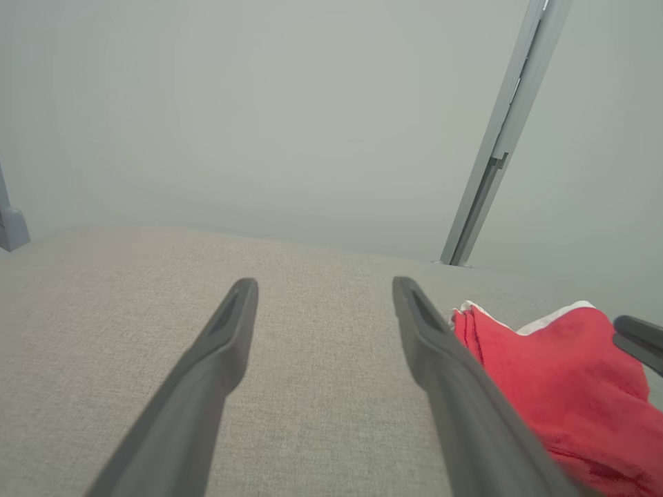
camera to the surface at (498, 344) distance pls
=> 0.265 metres
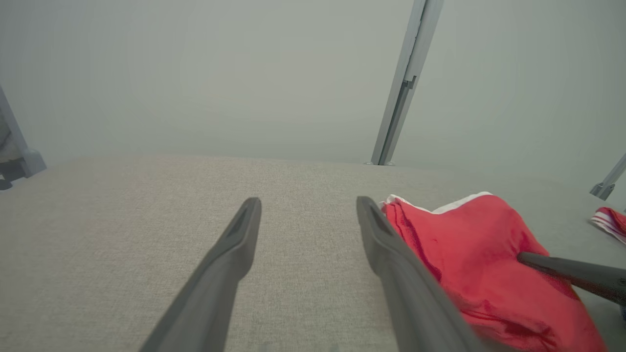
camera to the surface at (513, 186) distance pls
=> 0.446 metres
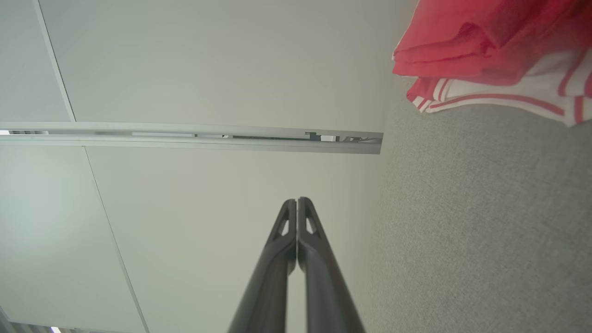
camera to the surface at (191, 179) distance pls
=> 0.812 metres
